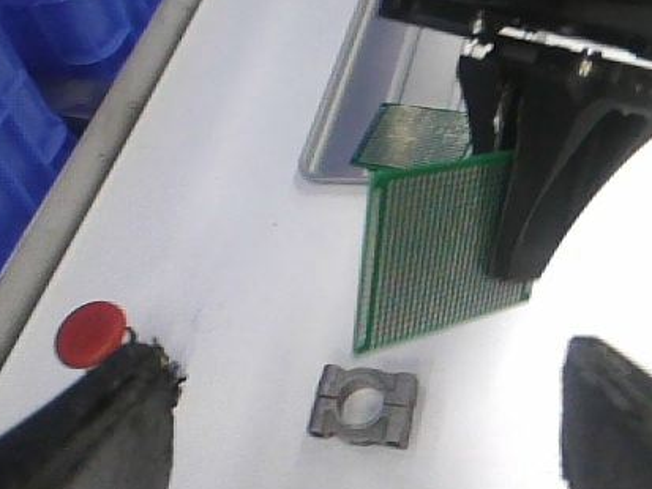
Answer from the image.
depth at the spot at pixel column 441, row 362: 0.414m
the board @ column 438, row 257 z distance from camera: 0.230m
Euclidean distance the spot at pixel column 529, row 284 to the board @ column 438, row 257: 0.046m
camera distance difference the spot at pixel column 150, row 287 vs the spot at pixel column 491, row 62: 0.283m
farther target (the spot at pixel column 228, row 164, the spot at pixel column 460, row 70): The spot at pixel column 228, row 164
